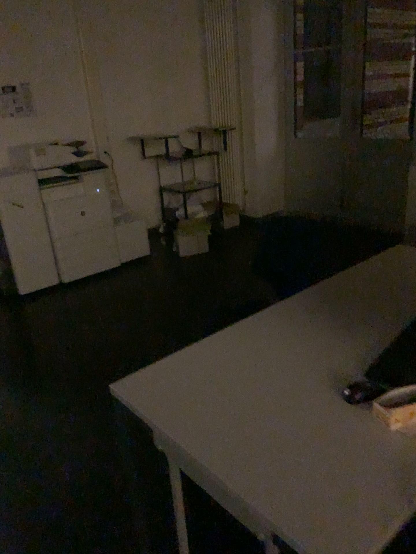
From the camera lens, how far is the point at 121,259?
4.46m

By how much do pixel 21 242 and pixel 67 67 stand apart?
5.98 feet

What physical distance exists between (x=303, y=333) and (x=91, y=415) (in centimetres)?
134

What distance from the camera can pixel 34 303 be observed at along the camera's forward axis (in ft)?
12.5

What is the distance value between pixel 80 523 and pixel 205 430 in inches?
38.7

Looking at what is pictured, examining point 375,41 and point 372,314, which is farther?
point 375,41

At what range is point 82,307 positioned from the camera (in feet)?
11.8

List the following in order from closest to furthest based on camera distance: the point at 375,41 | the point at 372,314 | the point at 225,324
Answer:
the point at 372,314, the point at 225,324, the point at 375,41

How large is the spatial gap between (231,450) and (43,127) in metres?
4.09

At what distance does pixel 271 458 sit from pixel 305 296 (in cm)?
86

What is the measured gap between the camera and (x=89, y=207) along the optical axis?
13.3ft

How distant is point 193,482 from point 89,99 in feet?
13.7

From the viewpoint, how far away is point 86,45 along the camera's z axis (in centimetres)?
449

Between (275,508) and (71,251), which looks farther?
(71,251)

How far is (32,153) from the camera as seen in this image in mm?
3910

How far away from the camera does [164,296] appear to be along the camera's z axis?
364cm

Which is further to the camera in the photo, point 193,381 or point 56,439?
point 56,439

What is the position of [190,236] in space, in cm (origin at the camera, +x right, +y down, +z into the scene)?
(-16, -35, 464)

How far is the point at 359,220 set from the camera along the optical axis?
489cm

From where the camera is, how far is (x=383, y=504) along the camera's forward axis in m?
0.89

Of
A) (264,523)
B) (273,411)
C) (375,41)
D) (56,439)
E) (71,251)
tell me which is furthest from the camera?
(375,41)

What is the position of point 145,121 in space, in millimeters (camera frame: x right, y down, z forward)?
(-662, -1605, 4988)

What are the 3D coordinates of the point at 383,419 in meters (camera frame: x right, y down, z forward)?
(0.42, 0.35, 1.10)
